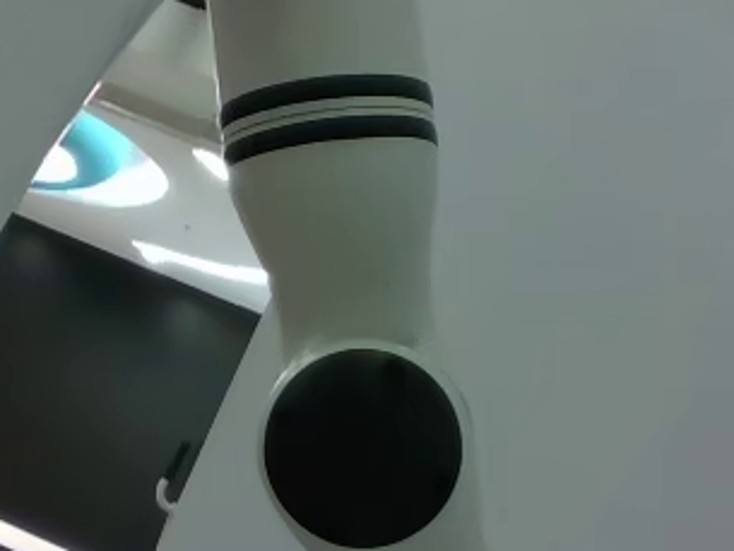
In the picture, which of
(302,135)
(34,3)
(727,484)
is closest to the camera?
(34,3)

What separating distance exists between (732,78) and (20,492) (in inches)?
190.81

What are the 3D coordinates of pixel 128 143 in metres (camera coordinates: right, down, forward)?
(-0.839, -0.465, 5.169)

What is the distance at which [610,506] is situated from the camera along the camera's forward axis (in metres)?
0.774

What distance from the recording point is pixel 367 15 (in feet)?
1.478

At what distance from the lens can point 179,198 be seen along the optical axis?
5396mm

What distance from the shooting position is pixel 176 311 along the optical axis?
5.388 metres

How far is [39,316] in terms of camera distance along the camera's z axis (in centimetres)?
548.5

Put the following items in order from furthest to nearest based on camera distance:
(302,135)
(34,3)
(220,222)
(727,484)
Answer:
1. (220,222)
2. (727,484)
3. (302,135)
4. (34,3)

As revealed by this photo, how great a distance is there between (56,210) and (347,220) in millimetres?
5156

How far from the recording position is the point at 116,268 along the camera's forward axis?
547.5 centimetres

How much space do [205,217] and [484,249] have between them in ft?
15.091

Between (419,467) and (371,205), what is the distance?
0.272 feet

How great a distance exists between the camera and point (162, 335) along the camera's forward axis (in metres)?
5.376

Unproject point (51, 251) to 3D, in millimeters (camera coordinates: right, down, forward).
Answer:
(-1195, -90, 5542)

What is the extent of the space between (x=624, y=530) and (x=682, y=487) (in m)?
0.038

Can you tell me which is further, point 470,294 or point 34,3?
point 470,294

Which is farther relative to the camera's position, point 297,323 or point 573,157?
point 573,157

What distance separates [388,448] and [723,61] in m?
0.471

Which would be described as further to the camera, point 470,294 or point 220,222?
point 220,222

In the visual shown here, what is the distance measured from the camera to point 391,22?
0.457 m

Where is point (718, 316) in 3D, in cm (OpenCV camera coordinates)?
(19.0, 2.2, 79.0)

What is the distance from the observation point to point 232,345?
5322mm
